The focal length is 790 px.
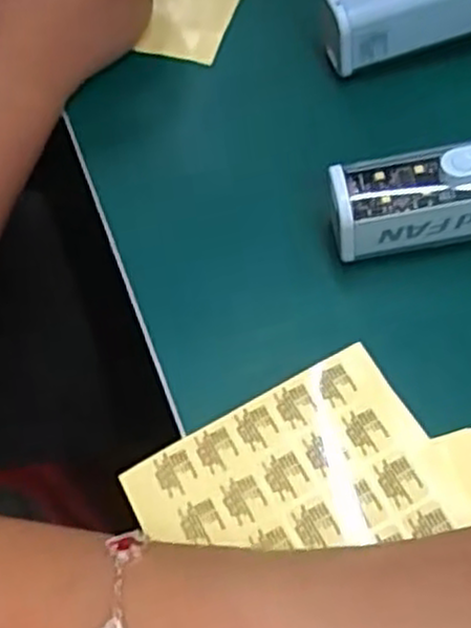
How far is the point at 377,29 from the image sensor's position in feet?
1.185

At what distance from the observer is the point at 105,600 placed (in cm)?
20.5

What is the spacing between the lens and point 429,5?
0.359 meters

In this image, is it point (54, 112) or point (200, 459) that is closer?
point (200, 459)

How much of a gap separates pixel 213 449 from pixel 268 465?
0.070ft

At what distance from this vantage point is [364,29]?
360 mm

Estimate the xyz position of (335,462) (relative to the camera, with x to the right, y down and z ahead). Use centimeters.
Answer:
(3.6, 5.4, 28.3)

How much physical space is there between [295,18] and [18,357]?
0.932 feet

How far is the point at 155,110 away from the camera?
1.267 ft

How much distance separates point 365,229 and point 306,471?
0.097m

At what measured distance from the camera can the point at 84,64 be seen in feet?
1.195

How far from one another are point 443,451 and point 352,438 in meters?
0.033

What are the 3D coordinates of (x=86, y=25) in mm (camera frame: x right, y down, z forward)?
(-65, -127, 352)

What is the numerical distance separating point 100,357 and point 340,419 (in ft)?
0.941

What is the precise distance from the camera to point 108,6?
35.7 centimetres

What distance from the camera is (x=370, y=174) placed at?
31.3 cm

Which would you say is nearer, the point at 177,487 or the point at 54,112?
the point at 177,487

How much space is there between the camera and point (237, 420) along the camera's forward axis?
0.973 ft

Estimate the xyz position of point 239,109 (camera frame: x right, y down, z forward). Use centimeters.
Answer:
(0.2, -10.3, 40.1)

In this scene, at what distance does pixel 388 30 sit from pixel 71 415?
0.336 meters
